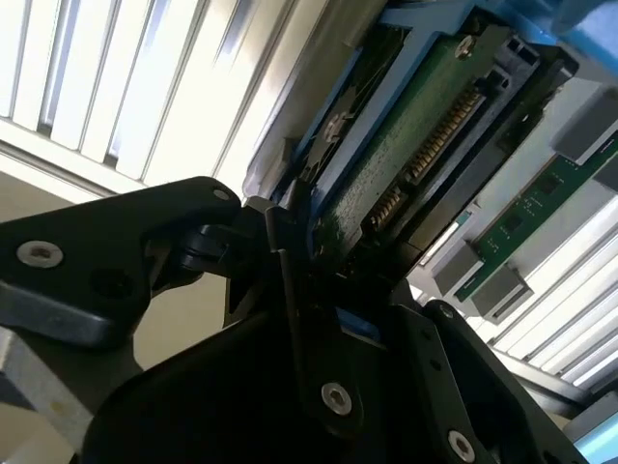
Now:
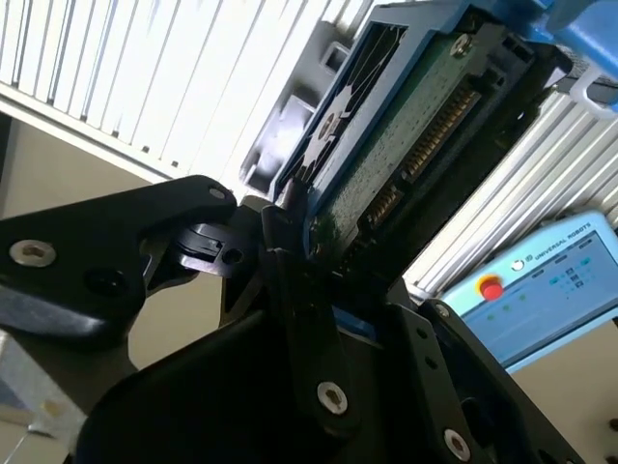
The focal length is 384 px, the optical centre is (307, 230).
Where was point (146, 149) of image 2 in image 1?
[42, 133]
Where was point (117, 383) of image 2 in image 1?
on the gripper
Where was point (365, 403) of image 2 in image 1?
on the gripper
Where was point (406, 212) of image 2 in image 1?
moved
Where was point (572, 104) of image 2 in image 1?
out of view
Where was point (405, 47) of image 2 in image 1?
moved
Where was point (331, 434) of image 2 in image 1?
on the gripper
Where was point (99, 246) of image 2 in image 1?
on the gripper
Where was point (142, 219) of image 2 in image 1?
on the gripper
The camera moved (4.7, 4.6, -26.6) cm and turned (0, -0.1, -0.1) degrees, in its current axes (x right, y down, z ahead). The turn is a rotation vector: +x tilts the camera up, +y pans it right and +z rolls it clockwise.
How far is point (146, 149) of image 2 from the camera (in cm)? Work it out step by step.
In image 1: (42, 133)
Lens distortion: small
Corrected for the turn = (42, 133) rotated by (0, 0.1, 0.1) degrees = (43, 133)
Disparity in x = 43 − 146 = -103 px
Pixels from centre = 43 − 307 = -264 px
Depth = (focal length × move right − pixels from centre × move ahead) ÷ disparity = (384 × 4.7 − (-264) × (-26.6)) ÷ (-103) = (1804.8 − 7022.4) ÷ (-103) = -5217.6 ÷ (-103) = 50.7 cm
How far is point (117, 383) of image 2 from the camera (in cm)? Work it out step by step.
In image 1: it moves with the camera, so can't triangulate
Estimated depth ≈ 6.3 cm
